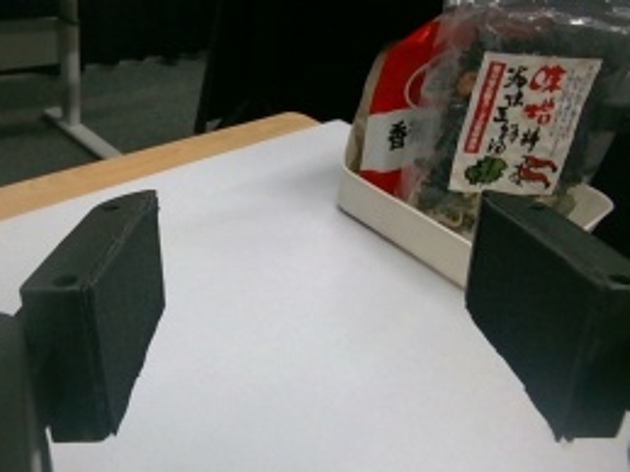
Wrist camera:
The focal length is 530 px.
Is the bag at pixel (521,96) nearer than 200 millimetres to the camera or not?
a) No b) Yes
a

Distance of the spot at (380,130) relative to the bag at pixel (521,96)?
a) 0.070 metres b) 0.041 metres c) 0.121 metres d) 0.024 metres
c

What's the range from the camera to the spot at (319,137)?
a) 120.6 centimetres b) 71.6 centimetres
b

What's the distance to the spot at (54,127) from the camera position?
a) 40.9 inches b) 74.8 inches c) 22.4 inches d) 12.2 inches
b

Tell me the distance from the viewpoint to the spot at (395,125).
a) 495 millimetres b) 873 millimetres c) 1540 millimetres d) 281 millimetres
a

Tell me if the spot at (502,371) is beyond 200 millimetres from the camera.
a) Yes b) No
a

